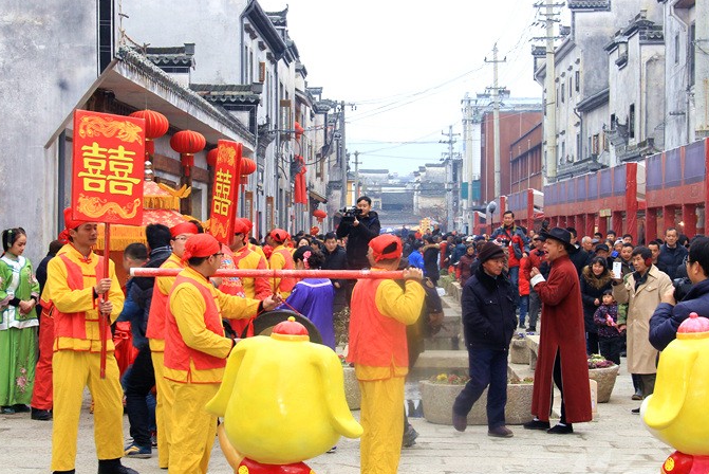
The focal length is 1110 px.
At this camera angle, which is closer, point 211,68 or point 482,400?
point 482,400

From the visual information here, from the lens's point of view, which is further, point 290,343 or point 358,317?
point 358,317

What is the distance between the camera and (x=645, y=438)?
10018mm

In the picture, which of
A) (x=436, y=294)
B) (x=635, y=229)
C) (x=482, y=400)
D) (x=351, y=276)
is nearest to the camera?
(x=351, y=276)

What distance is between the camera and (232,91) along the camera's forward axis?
91.7ft

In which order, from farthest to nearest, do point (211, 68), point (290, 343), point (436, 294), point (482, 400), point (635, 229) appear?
point (211, 68) → point (635, 229) → point (482, 400) → point (436, 294) → point (290, 343)

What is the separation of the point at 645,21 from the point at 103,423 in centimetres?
3048

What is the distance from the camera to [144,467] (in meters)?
8.75

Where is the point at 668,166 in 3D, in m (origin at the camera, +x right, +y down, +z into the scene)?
(5.54, -1.24, 19.31)

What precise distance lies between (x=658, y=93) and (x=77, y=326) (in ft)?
97.7

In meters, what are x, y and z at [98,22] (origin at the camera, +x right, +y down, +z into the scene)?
(-3.09, -2.59, 13.48)

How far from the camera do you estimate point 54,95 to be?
13.4m

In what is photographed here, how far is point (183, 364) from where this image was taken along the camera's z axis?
7043mm

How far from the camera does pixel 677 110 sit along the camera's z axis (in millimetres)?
31574

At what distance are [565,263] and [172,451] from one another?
175 inches

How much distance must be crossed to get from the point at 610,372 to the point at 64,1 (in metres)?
7.81

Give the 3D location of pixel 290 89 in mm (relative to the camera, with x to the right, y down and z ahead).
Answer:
(-2579, -5910, 44404)

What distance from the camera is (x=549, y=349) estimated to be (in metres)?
10.3

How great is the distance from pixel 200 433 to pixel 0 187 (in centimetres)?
721

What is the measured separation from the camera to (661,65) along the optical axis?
3491 cm

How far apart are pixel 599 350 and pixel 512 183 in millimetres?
55264

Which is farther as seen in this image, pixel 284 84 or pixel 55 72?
pixel 284 84

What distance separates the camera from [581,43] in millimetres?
46686
